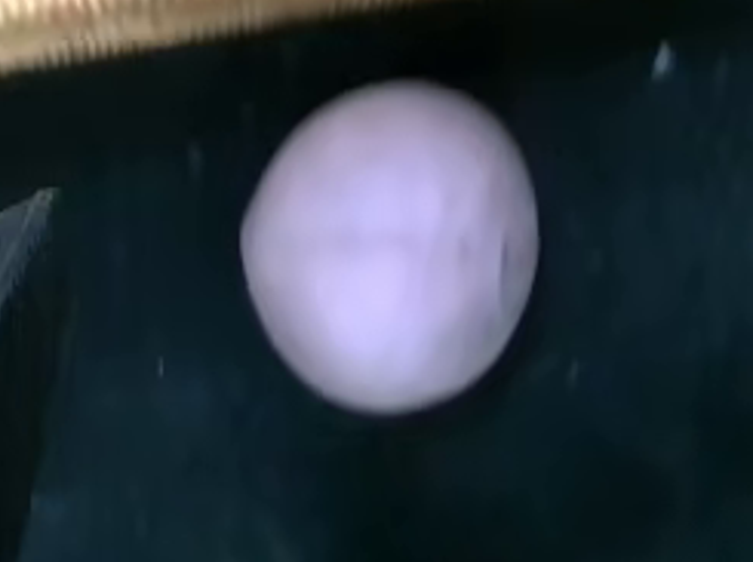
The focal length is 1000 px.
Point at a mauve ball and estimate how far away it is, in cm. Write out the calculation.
Pixel: (388, 222)
Opposite edges: (342, 95), (444, 401)
Apparent size = √((444 − 342)² + (401 − 95)²) = 323 px
True size ≈ 6.7 cm
Depth = focal length × true size ÷ apparent size = 1000 × 6.7 ÷ 323 = 20.7 cm
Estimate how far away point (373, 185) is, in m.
0.20
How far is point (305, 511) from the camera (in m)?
0.25
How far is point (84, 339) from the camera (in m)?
0.24
